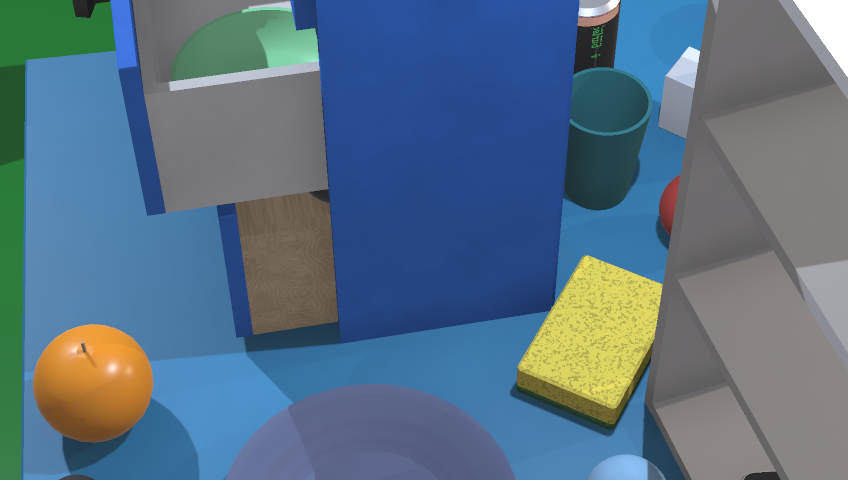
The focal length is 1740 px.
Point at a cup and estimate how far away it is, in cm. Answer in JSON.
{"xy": [604, 153], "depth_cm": 125.3}
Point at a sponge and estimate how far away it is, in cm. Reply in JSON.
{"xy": [593, 343], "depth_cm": 119.9}
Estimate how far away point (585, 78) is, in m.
1.279
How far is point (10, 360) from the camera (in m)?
2.333
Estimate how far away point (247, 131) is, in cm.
107.4
